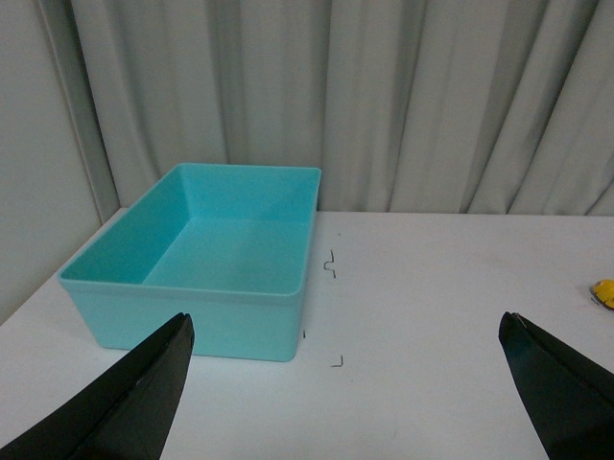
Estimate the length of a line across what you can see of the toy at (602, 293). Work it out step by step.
Actual span ≈ 3.3 cm
Edge pixels: (602, 280), (602, 305)
Apparent span = 305 - 280 = 25 px
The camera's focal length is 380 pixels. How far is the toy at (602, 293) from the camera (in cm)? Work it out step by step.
Depth = focal length * actual span / apparent span = 380 * 3.3 / 25 = 50.2 cm
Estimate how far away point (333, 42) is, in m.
0.518
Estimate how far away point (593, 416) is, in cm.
7.2
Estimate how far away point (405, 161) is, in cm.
61.4
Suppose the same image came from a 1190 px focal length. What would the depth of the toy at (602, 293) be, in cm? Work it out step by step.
Depth = focal length * actual span / apparent span = 1190 * 3.3 / 25 = 157.1 cm
